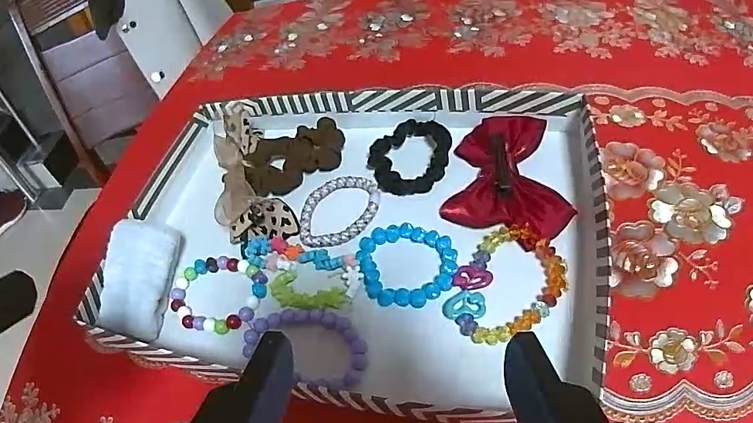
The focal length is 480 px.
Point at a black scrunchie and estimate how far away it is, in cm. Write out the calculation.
Location: (414, 129)
Opposite edges: (368, 157), (448, 157)
Size in pixels = 448 - 368 = 80 px
Actual size ≈ 5.9 cm
Distance from the camera = focal length · actual size / size in pixels = 480 · 5.9 / 80 = 35.4 cm
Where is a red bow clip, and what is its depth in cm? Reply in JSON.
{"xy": [500, 195], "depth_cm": 29.6}
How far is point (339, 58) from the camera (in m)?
0.473
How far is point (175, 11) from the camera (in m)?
0.762
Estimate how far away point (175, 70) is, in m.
0.832
